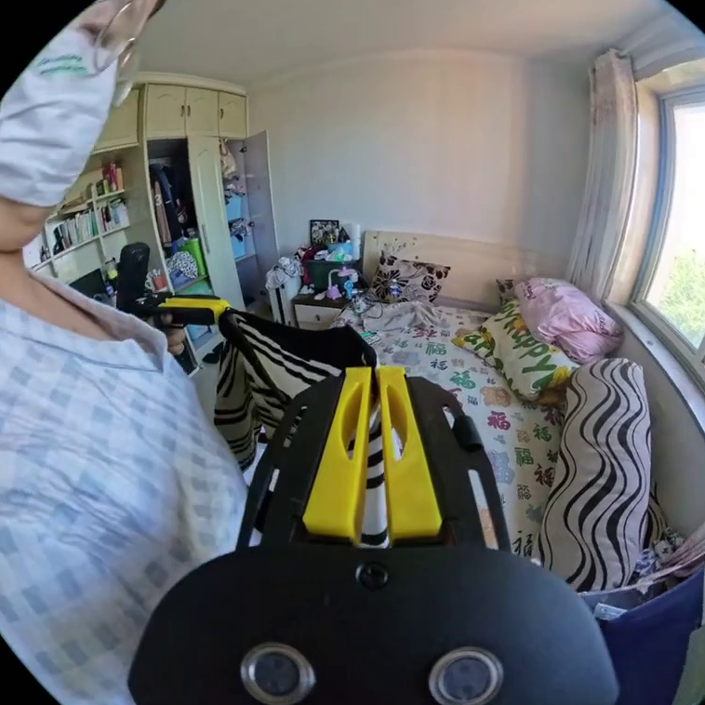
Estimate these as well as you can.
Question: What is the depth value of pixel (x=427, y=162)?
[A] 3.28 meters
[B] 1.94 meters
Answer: B

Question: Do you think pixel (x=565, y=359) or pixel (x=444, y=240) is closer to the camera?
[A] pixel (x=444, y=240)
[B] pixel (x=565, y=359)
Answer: B

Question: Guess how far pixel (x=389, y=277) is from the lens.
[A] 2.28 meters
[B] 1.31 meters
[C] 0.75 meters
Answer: A

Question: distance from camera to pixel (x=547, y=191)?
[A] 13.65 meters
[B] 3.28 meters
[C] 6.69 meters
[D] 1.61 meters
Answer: D

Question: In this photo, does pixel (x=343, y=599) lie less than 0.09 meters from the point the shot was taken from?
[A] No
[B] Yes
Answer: B

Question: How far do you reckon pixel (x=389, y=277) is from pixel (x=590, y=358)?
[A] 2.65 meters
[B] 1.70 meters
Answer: B

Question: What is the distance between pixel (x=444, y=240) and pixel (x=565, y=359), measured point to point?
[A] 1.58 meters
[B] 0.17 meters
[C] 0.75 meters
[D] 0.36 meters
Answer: A

